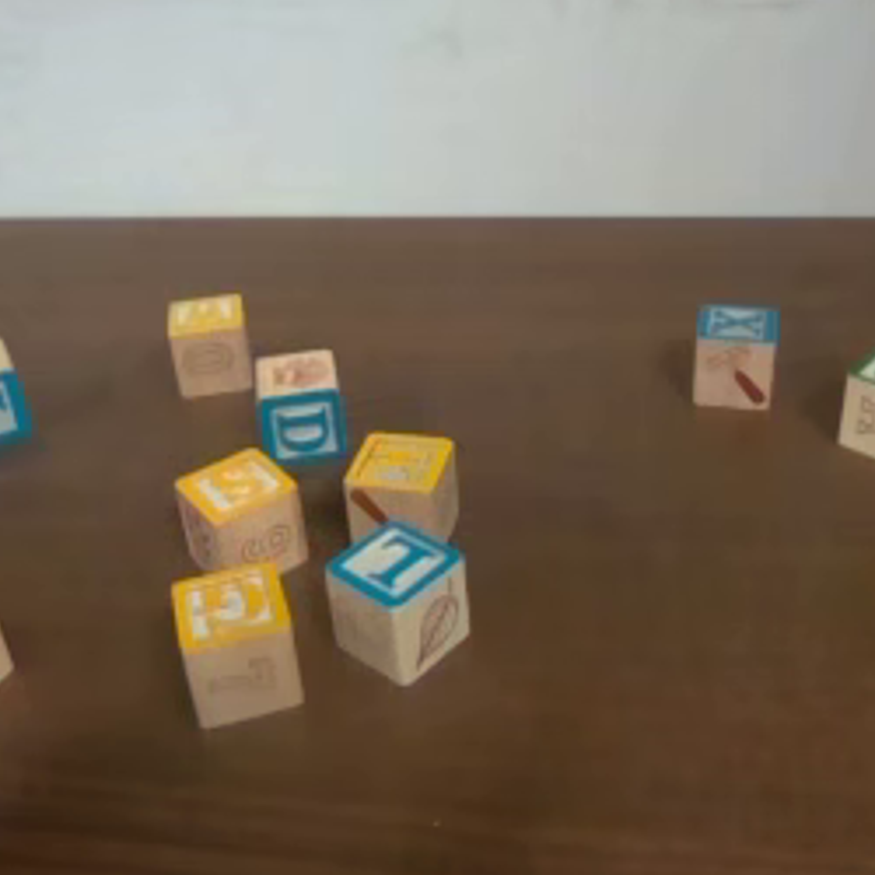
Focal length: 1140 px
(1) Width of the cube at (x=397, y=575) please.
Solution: 4.6 centimetres
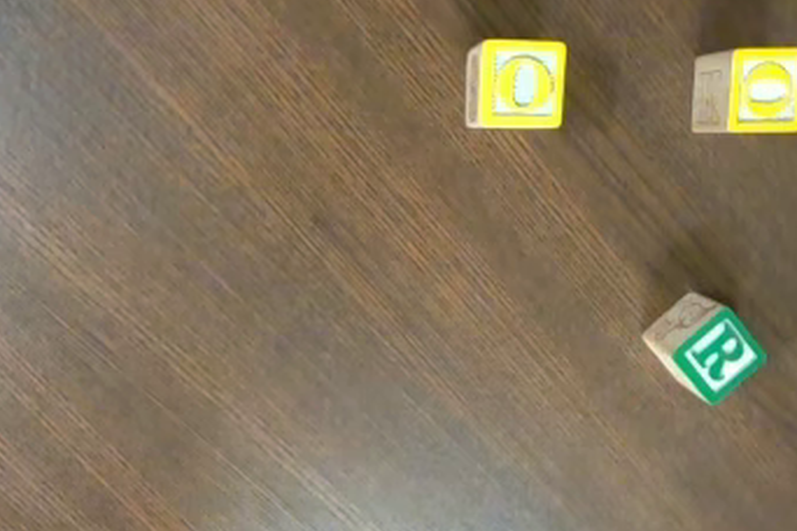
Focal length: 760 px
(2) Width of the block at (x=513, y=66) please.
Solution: 3.5 centimetres
